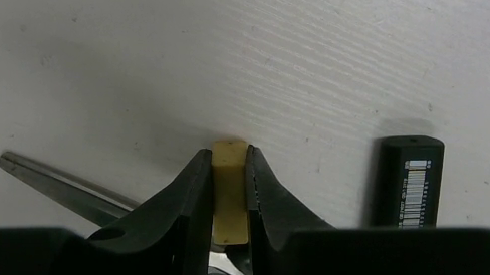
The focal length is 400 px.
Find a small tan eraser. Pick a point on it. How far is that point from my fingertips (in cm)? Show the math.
Where the fingertips would meet: pixel (231, 156), depth ≈ 14.9 cm
Small tan eraser: pixel (228, 155), depth ≈ 14.1 cm
Forward = object depth − fingertip depth = 14.1 − 14.9 = -0.8 cm
Right of the fingertips ≈ -0.1 cm
Down from the fingertips ≈ -0.2 cm
Straight-line distance = √(forward² + right² + down²) = √((-0.8)² + (-0.1)² + (-0.2)²) = 0.8 cm
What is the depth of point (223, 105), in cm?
14.9
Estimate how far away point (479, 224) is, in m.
0.173
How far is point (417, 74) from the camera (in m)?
0.149
